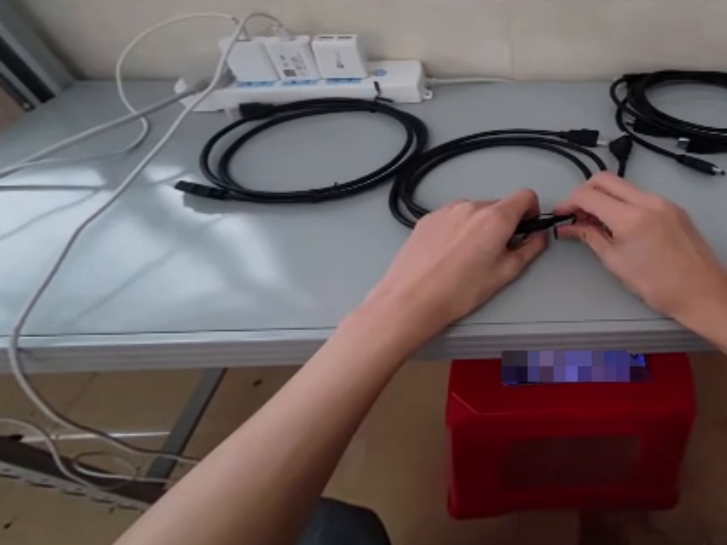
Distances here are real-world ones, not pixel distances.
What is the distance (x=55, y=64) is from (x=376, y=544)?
2.237ft

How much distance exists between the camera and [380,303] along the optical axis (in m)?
0.344

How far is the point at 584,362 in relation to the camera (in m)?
0.608

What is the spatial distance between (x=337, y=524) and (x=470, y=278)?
0.358 metres

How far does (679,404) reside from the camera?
61.8cm

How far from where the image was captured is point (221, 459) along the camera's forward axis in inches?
12.26

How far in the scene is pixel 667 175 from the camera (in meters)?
0.405

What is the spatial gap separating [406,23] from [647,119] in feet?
0.952

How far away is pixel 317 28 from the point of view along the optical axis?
573mm

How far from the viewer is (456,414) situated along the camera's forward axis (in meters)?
0.679

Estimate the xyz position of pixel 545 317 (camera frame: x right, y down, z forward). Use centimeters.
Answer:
(10.7, 4.0, 34.1)

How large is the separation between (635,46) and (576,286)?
0.364 metres

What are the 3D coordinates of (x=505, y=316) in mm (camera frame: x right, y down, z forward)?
(85, 39, 353)

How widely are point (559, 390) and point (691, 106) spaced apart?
0.435 metres

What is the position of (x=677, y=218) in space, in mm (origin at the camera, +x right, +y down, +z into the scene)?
(179, -35, 294)

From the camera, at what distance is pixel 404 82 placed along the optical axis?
545 millimetres

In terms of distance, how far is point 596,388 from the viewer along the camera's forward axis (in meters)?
0.625
